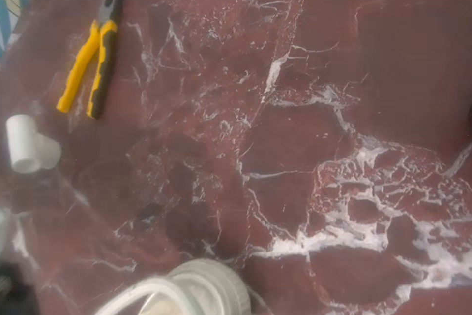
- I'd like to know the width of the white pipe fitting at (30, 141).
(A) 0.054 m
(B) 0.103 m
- (A)
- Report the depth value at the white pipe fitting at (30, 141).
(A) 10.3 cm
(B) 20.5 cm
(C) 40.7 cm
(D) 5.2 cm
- (C)
